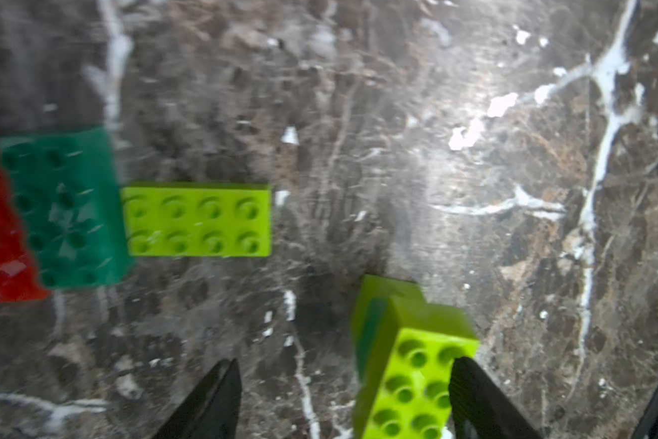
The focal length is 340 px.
Turn the image a quarter turn anticlockwise: which of the green toy block at (x=198, y=220) or the lime brick at (x=402, y=408) is then nearer the right-hand edge?
=> the lime brick
After a quarter turn clockwise of the image, which of the lime brick at (x=402, y=408) or the green toy block at (x=198, y=220) lies closer to the left edge?
=> the lime brick
Splitting the picture with one vertical line so the green toy block at (x=198, y=220) and the lime brick at (x=402, y=408) land on different sides, which side gets the green toy block at (x=198, y=220): left or right?
=> left
If a robot wrongly reported which side of the lime brick at (x=402, y=408) the green toy block at (x=198, y=220) is on, what did it report, left or right?
=> right
